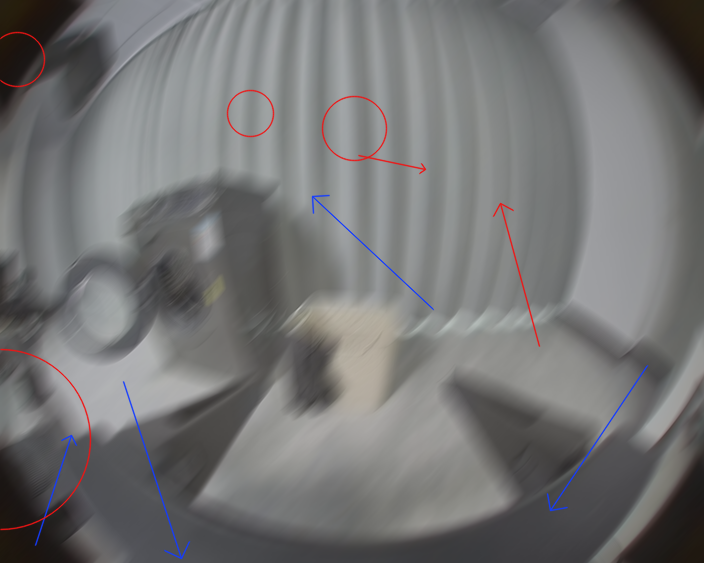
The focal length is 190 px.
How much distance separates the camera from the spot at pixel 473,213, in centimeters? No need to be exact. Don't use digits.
Ninety-seven centimetres.
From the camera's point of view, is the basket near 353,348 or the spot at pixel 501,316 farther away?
The spot at pixel 501,316.
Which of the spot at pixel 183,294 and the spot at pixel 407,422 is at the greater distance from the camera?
The spot at pixel 183,294.
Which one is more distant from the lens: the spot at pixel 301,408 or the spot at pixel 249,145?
The spot at pixel 249,145.
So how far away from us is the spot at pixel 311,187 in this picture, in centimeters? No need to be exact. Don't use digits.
Ninety-three centimetres.
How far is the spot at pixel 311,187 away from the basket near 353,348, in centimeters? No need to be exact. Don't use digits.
Eighty-two centimetres.
